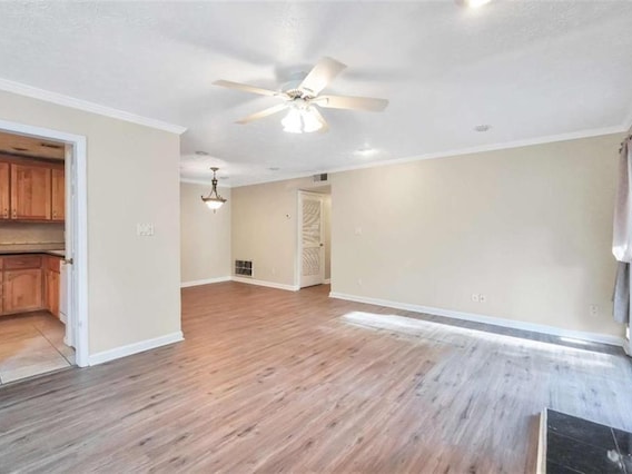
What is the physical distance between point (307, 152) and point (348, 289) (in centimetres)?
275

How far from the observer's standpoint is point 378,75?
2502mm

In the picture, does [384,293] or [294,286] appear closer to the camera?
[384,293]

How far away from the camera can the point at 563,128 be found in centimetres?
391

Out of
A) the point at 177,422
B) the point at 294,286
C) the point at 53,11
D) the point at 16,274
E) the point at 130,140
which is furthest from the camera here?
the point at 294,286

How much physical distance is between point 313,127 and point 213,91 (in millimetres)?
956

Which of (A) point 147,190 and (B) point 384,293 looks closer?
(A) point 147,190

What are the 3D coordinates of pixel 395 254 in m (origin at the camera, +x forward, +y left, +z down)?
(5.55, -1.37, 0.30)

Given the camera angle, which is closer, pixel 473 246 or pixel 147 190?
pixel 147 190

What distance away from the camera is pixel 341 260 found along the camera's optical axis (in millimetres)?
6252

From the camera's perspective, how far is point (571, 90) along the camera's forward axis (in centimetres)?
287

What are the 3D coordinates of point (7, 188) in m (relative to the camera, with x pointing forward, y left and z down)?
(4.55, 4.72, -0.74)

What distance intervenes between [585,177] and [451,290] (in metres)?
2.22

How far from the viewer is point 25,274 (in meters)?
4.74

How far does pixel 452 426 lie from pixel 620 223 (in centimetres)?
289

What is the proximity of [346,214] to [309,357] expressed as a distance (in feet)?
11.0

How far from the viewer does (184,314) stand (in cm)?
497

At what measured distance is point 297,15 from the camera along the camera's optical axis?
5.87 feet

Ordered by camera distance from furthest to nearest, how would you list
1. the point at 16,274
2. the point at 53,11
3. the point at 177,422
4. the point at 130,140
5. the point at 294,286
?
1. the point at 294,286
2. the point at 16,274
3. the point at 130,140
4. the point at 177,422
5. the point at 53,11

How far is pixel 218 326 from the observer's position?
4.37 meters

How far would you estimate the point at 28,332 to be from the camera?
392cm

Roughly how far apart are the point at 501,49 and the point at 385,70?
76cm

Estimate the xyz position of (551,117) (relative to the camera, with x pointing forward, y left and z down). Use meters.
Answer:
(3.52, -2.53, -1.29)
